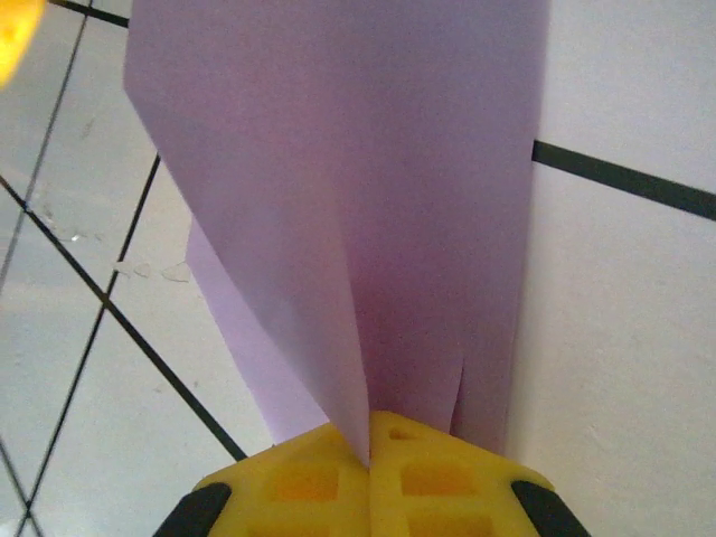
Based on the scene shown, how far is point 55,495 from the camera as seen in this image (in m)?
0.175

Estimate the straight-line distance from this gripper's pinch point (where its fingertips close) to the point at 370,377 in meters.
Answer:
0.013

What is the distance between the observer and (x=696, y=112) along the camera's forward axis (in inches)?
2.84

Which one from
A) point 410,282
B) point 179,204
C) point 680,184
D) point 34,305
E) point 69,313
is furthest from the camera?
point 34,305

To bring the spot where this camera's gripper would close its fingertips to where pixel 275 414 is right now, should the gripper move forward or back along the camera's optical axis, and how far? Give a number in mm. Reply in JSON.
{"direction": "forward", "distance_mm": 23}

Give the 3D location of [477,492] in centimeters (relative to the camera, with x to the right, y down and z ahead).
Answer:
(1.7, 3.1, 6.2)

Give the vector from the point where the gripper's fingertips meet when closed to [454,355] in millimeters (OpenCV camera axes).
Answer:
(18, -17, -1)

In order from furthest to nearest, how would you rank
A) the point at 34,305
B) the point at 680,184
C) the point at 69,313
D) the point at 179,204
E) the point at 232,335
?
1. the point at 34,305
2. the point at 69,313
3. the point at 179,204
4. the point at 232,335
5. the point at 680,184

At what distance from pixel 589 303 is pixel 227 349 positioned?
95 mm

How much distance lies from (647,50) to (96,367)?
191 millimetres

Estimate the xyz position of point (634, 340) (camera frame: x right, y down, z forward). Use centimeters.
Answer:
(4.7, 1.1, 7.4)

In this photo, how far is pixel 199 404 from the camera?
5.22 inches

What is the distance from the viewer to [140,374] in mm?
151

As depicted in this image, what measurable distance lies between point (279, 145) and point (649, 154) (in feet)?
0.284

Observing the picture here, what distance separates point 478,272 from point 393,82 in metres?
0.050

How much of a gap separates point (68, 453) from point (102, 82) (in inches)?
6.11

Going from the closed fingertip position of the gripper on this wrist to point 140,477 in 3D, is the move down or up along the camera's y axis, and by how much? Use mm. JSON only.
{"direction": "down", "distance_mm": 33}

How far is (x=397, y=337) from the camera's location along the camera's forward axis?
3.91 inches

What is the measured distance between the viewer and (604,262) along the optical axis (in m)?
0.077

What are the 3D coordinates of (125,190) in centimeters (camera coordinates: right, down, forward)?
(-8.9, -3.2, 16.9)

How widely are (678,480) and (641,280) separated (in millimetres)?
32

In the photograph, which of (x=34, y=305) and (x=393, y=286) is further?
(x=34, y=305)

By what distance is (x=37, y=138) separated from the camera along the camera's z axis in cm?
22.3

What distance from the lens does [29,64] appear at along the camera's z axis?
9.44 inches

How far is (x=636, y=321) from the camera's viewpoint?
74mm

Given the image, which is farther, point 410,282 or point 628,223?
point 410,282

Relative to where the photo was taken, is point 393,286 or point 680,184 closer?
point 680,184
